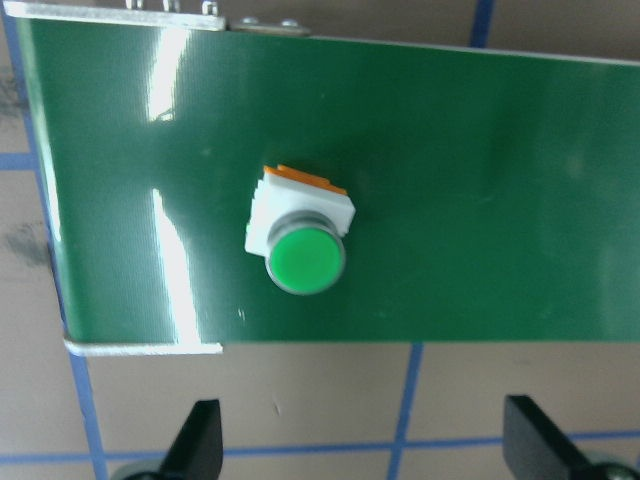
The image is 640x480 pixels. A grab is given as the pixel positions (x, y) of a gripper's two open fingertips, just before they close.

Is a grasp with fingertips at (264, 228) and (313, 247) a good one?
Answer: No

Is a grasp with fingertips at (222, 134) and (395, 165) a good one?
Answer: No

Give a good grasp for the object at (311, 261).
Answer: [[227, 195], [360, 246]]

